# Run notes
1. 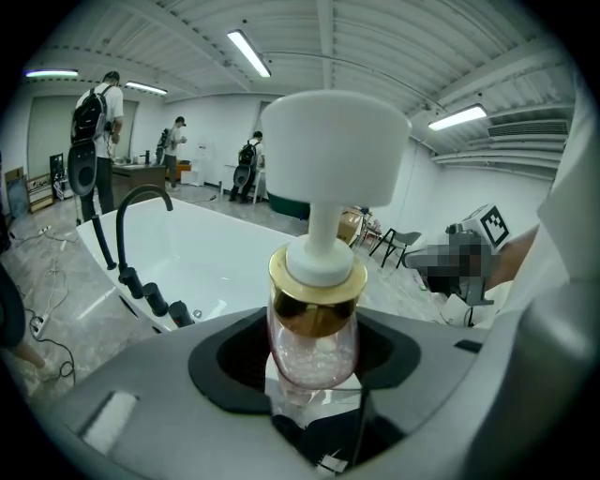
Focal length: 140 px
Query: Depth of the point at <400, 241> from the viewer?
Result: 1.97 metres
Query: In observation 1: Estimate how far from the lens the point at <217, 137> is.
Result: 2.90 metres
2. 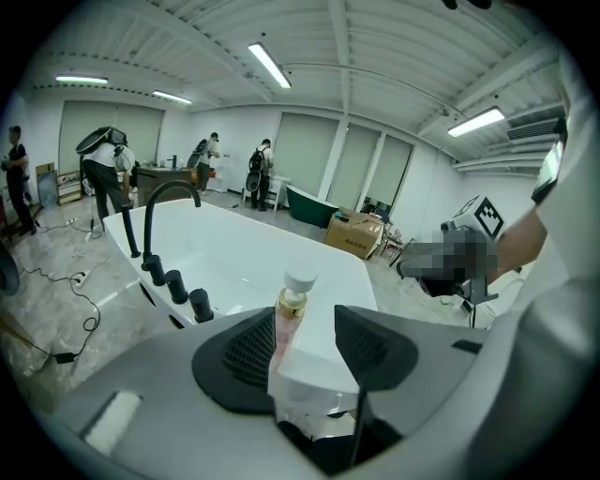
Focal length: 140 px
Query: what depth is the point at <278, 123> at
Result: 2.97 metres
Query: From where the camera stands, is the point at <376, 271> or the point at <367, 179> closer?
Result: the point at <376, 271>
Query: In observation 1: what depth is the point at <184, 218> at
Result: 0.87 metres
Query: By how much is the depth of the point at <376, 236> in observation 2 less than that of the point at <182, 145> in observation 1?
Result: 0.99 metres
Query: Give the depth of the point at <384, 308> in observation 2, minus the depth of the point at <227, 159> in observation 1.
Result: -1.81 metres
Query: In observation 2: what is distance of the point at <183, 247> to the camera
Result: 0.96 metres
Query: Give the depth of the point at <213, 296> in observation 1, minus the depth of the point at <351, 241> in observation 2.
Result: -1.31 metres
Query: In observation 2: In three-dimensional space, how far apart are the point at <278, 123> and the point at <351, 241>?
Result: 3.36 metres
